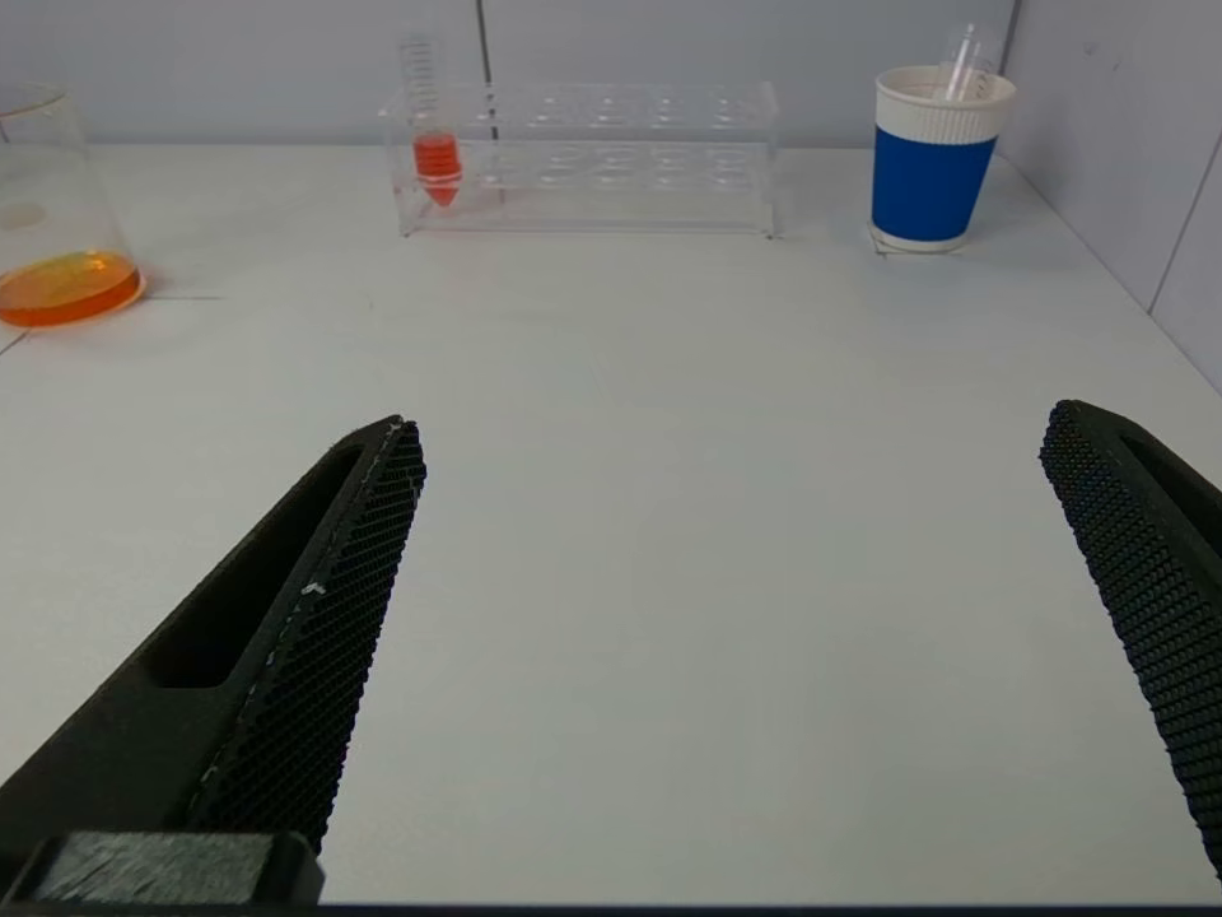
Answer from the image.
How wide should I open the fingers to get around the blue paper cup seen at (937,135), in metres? 0.063
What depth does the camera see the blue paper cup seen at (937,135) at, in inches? 17.8
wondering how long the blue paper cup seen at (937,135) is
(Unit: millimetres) 111
